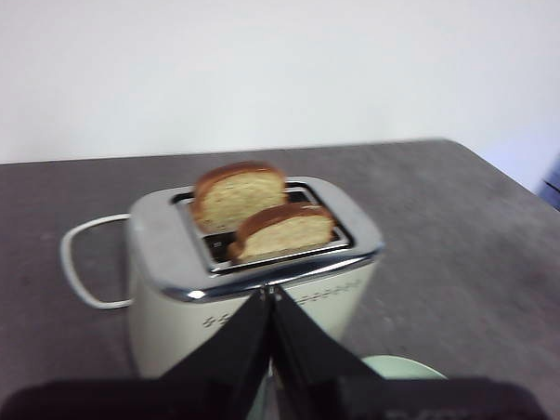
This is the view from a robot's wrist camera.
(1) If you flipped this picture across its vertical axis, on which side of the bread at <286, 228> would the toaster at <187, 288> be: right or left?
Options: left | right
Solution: right
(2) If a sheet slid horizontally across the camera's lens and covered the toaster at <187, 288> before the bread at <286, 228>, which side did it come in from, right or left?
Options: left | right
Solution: left
